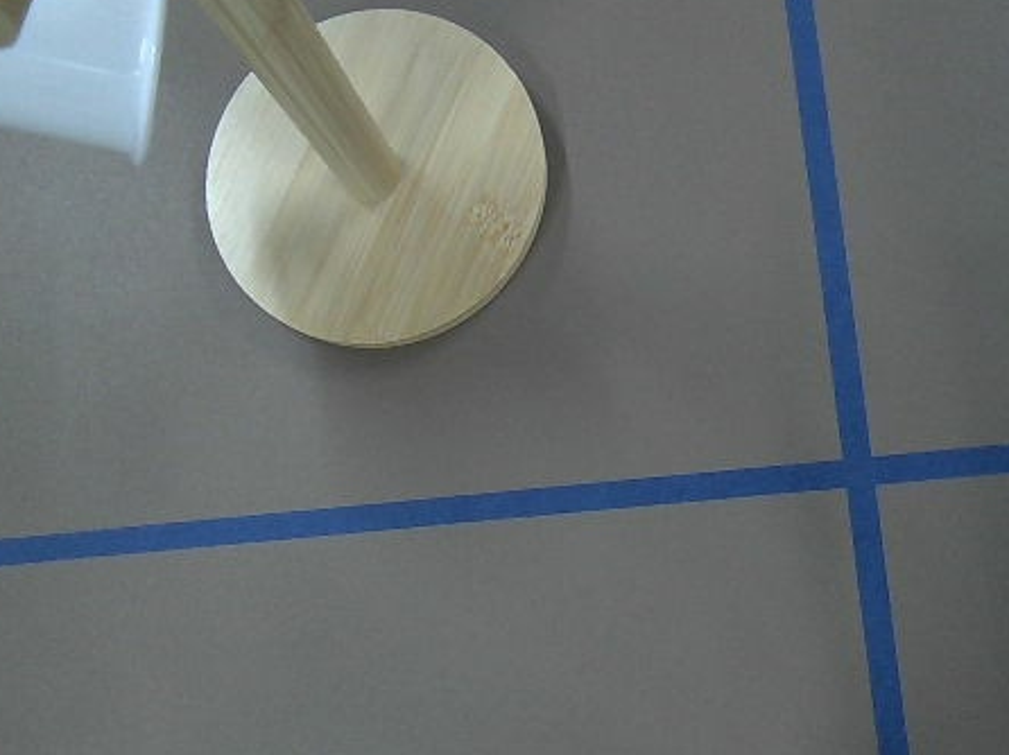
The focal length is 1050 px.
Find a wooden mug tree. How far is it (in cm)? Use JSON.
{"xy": [376, 159], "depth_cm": 35.2}
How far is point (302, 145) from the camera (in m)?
0.382
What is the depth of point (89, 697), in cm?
38.1
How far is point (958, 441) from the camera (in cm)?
36.1
